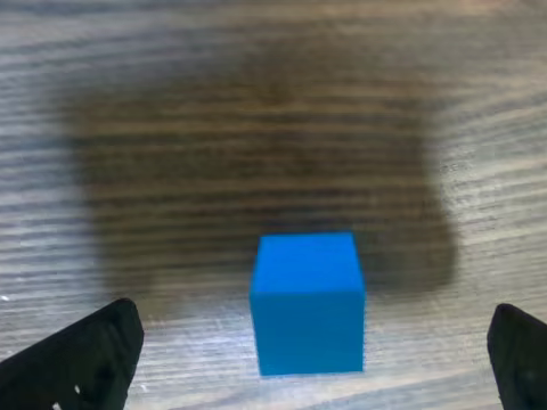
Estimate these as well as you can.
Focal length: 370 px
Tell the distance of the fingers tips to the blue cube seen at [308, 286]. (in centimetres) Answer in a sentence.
The distance from the fingertips to the blue cube seen at [308, 286] is 2.1 centimetres.
